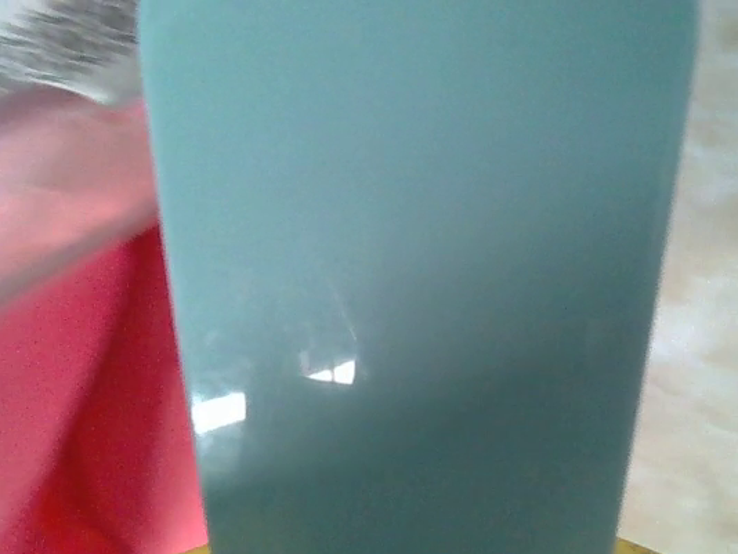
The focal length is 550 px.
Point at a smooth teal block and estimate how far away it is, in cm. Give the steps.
Position in the image: (422, 277)
Edge pixels: (178, 331), (650, 331)
Apparent size = 650 − 178 = 472 px
Physical size ≈ 4.4 cm
Depth = focal length × physical size / apparent size = 550 × 4.4 / 472 = 5.1 cm
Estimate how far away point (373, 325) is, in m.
0.049
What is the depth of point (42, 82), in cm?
53.3
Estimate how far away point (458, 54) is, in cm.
4.3
